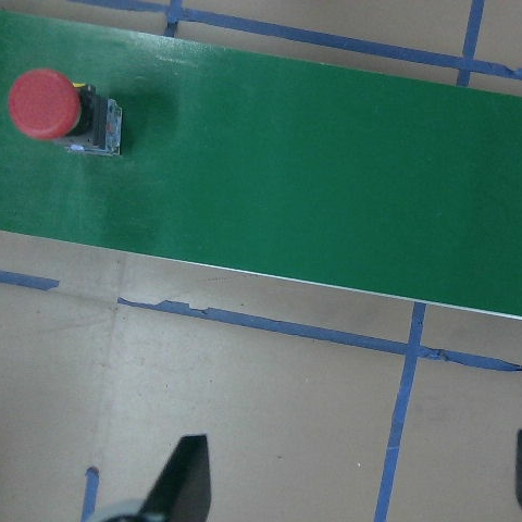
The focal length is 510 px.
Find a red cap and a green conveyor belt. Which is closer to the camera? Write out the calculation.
Red cap: pixel (42, 100), depth ~ 27.7 cm
Green conveyor belt: pixel (282, 168), depth ~ 35.1 cm
Compare the depths: 27.7 < 35.1
Answer: red cap
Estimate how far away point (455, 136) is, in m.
0.349
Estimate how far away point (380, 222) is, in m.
0.351
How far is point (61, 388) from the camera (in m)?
0.428
